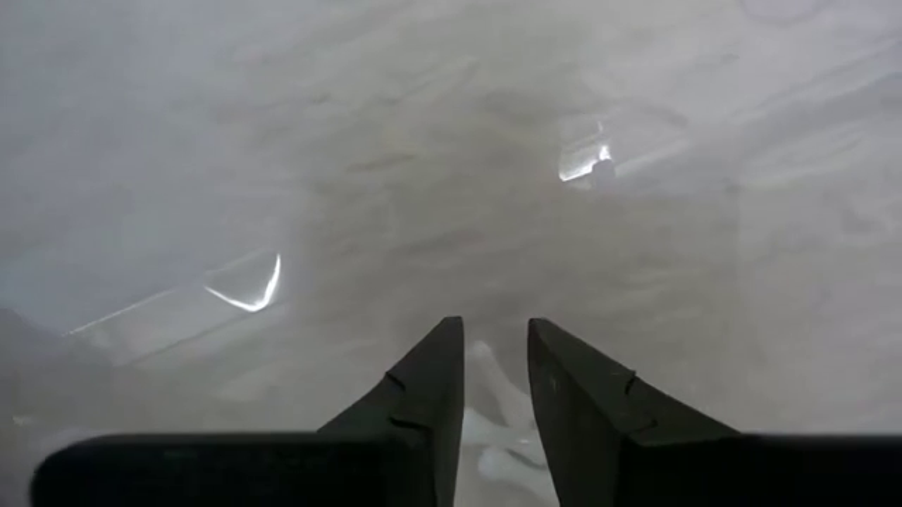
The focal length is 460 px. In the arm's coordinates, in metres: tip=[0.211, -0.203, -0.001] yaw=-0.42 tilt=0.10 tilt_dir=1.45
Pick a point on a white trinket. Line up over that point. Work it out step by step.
White trinket: pixel (510, 409)
Going straight down, the gripper lands at: (496, 327)
Offset right in the image ~ 0.004 m
Offset up in the image ~ -0.023 m
Image right, in the arm's axes = (cos(yaw), sin(yaw)) = (cos(-0.42), sin(-0.42)) = (0.913, -0.408)
Image up, in the arm's axes = (-sin(yaw), cos(yaw)) = (0.408, 0.913)
Move = offset right * image right + offset up * image up = 0.004 * (0.913, -0.408) + (-0.023) * (0.408, 0.913) = (-0.006, -0.023) m
New position = tip + move = (0.211, -0.203) + (-0.006, -0.023) = (0.205, -0.226) m
Distance to move = sqrt((-0.006)**2 + (-0.023)**2) = 0.024 m
Lined up before the move (within 0.02 m)? 0.024 >= 0.02, so no
